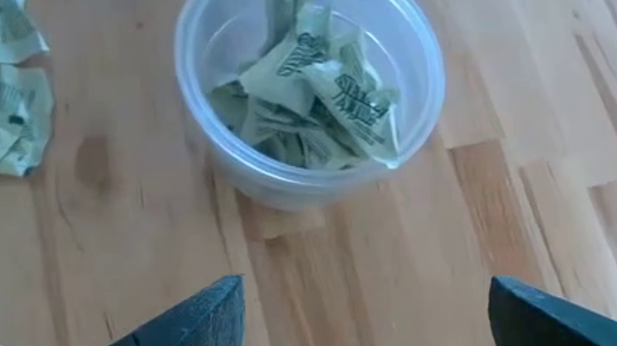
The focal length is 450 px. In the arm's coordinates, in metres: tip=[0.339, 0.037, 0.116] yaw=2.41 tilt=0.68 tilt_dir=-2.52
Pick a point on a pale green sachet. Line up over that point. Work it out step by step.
Pale green sachet: pixel (10, 39)
Spot straight below the gripper: (307, 328)
Gap right in the picture ≈ -0.159 m
Gap up in the picture ≈ 0.142 m
Picture right, in the arm's axes = (cos(yaw), sin(yaw)) = (cos(2.41), sin(2.41)) = (-0.744, 0.668)
Picture up, in the arm's axes = (-sin(yaw), cos(yaw)) = (-0.668, -0.744)
Move = gap right * picture right + gap up * picture up = -0.159 * (-0.744, 0.668) + 0.142 * (-0.668, -0.744) = (0.023, -0.212) m
New position = tip + move = (0.339, 0.037) + (0.023, -0.212) = (0.362, -0.175) m
Distance to move = sqrt(0.023^2 + (-0.212)^2) = 0.213 m
Lined up to begin with (within 0.02 m)? 0.213 >= 0.02, so no
